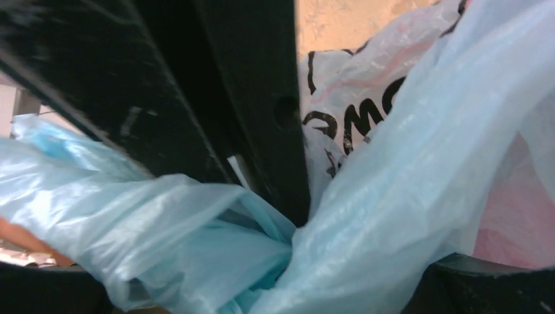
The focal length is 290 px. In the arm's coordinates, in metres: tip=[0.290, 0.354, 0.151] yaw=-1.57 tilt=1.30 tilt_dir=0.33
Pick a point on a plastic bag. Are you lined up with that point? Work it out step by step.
Plastic bag: pixel (180, 241)
Going straight down, the gripper lands at: (279, 211)
Gap right in the picture ≈ 0.044 m (as if seen from straight overhead; perspective puts the point's pixel left of the landing spot)
Gap up in the picture ≈ -0.021 m
Picture right, in the arm's axes = (cos(yaw), sin(yaw)) = (cos(-1.57), sin(-1.57)) = (0.001, -1.000)
Picture up, in the arm's axes = (-sin(yaw), cos(yaw)) = (1.000, 0.001)
Move = gap right * picture right + gap up * picture up = 0.044 * (0.001, -1.000) + (-0.021) * (1.000, 0.001) = (-0.021, -0.044) m
Goal = tip + move = (0.290, 0.354) + (-0.021, -0.044) = (0.269, 0.310) m
Distance to move = sqrt((-0.021)^2 + (-0.044)^2) = 0.049 m
Lined up (within 0.02 m)? 0.049 >= 0.02, so no
